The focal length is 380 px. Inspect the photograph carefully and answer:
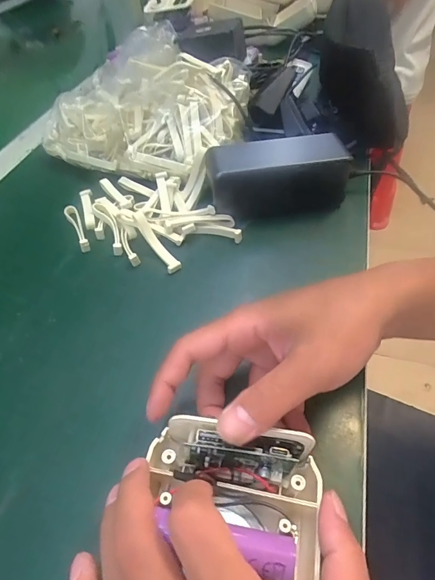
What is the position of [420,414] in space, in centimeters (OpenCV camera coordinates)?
(24.4, 15.0, 45.2)

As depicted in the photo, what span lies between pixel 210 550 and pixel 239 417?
0.184 ft

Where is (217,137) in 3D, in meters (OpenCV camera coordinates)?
(0.000, -0.158, 0.389)

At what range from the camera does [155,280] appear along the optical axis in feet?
1.050

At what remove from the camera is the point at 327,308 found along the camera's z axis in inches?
7.86

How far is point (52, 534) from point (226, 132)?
0.381 metres

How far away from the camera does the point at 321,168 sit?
0.335m

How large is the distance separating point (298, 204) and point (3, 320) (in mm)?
276

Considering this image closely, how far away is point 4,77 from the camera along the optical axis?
43.79 inches

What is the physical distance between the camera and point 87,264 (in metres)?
0.334

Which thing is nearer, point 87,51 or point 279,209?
point 279,209

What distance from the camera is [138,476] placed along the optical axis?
0.595 feet

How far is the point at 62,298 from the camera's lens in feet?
1.014

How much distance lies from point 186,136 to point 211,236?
0.113m

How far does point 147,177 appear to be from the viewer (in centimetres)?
39.6

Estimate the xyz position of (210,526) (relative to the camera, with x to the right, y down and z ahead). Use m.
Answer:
(-0.003, 0.089, 0.142)

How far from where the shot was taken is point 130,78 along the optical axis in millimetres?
440

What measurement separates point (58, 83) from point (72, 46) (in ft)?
0.458

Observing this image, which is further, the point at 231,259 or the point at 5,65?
the point at 5,65

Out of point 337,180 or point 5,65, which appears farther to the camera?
point 5,65

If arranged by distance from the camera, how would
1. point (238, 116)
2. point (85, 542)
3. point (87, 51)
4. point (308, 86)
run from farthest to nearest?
point (87, 51) > point (308, 86) > point (238, 116) > point (85, 542)

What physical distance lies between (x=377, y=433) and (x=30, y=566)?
340mm

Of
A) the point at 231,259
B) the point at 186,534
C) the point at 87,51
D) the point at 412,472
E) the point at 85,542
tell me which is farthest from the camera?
the point at 87,51
